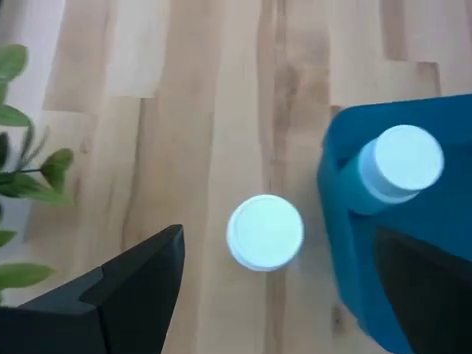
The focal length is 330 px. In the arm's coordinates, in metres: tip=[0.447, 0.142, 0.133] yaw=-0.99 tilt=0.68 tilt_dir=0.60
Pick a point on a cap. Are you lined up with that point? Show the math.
Cap: at (264, 236)
Spot straight below the gripper: (274, 255)
Gap right in the image ≈ -0.004 m
Gap up in the image ≈ 0.008 m
Image right, in the arm's axes = (cos(yaw), sin(yaw)) = (cos(-0.99), sin(-0.99)) = (0.549, -0.836)
Image up, in the arm's axes = (-sin(yaw), cos(yaw)) = (0.836, 0.549)
Move = gap right × image right + gap up × image up = -0.004 × (0.549, -0.836) + 0.008 × (0.836, 0.549) = (0.004, 0.008) m
Goal = tip + move = (0.447, 0.142) + (0.004, 0.008) = (0.451, 0.150) m
Length of the move = √(0.004² + 0.008²) = 0.009 m
Lined up (within 0.02 m)? 0.009 < 0.02, so yes
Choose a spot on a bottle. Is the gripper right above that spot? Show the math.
Bottle: at (395, 168)
Spot straight below the gripper: (274, 255)
Gap right in the image ≈ 0.062 m
Gap up in the image ≈ 0.042 m
Image right, in the arm's axes = (cos(yaw), sin(yaw)) = (cos(-0.99), sin(-0.99)) = (0.549, -0.836)
Image up, in the arm's axes = (-sin(yaw), cos(yaw)) = (0.836, 0.549)
Move = gap right × image right + gap up × image up = 0.062 × (0.549, -0.836) + 0.042 × (0.836, 0.549) = (0.069, -0.029) m
Goal = tip + move = (0.447, 0.142) + (0.069, -0.029) = (0.516, 0.113) m
Length of the move = √(0.069² + (-0.029)²) = 0.075 m
Lined up (within 0.02 m)? 0.075 ≥ 0.02, so no
